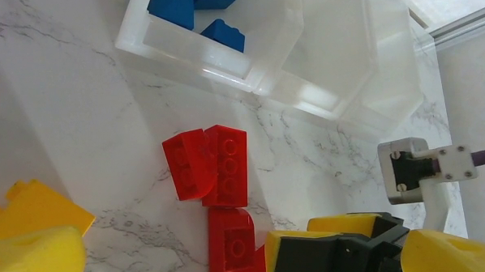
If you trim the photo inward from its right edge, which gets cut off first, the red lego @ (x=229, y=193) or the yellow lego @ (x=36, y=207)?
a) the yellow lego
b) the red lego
b) the red lego
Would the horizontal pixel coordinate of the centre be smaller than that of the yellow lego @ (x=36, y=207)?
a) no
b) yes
a) no
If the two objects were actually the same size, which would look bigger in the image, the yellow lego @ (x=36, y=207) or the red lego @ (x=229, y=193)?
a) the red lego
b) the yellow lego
b) the yellow lego
